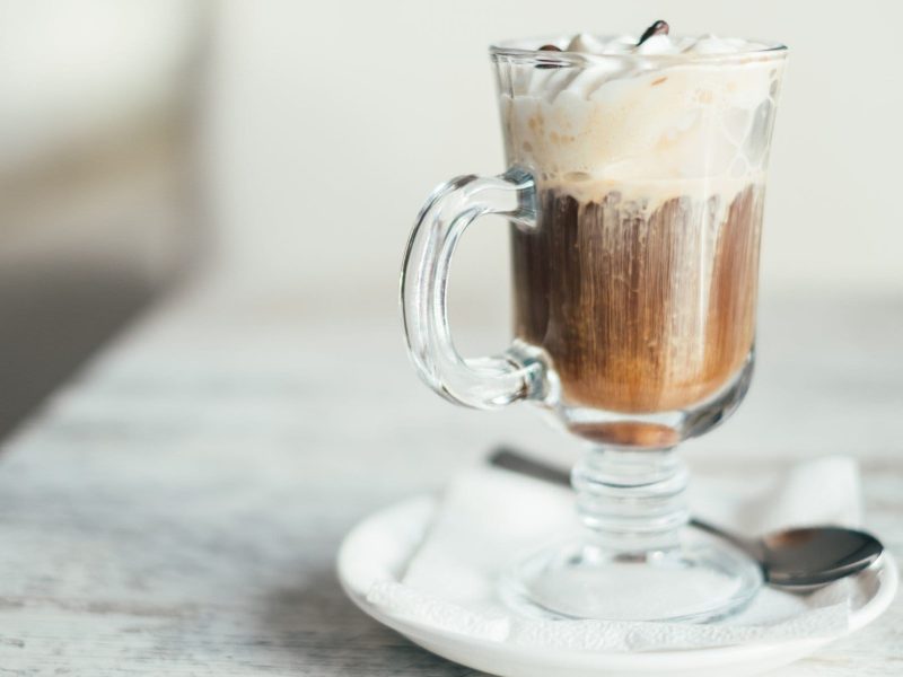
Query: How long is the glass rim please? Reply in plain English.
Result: Roughly 7.5 cm.
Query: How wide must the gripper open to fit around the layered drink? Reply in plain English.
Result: Probably around 6.4 cm.
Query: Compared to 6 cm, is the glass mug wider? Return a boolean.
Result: True
